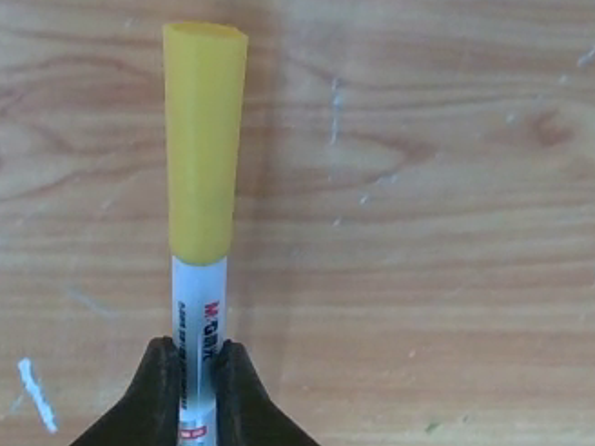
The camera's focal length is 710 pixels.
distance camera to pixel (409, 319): 17.8 cm.
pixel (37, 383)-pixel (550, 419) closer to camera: Pixel (37, 383).
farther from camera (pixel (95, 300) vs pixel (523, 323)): Pixel (523, 323).
